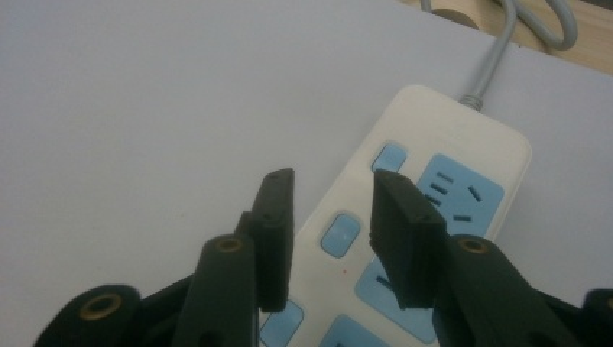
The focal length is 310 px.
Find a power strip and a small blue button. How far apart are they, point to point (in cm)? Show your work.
Power strip: at (433, 140), depth ~ 14.9 cm
Small blue button: at (343, 230), depth ~ 13.3 cm
Offset in the image plane ~ 6.0 cm
Depth offset = 14.9 - 13.3 = 1.6 cm
Straight-line distance = sqrt(offset in the image plane**2 + depth offset**2) = sqrt(6.0**2 + 1.6**2) = 6.2 cm
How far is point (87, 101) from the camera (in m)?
0.198
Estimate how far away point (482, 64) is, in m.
0.204
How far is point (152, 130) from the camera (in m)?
0.189
